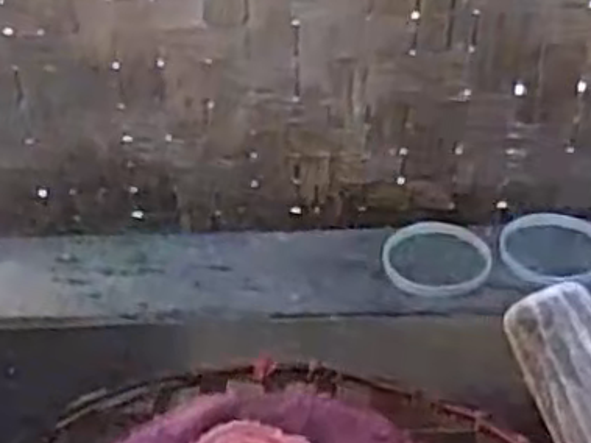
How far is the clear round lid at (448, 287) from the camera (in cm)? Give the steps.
Edge pixels: (381, 261), (493, 261)
True size ≈ 9.5 cm
Size in the image = 493 − 381 = 112 px
Focal length ≈ 970 px
Distance from the camera = focal length × true size / size in the image = 970 × 9.5 / 112 = 82.3 cm
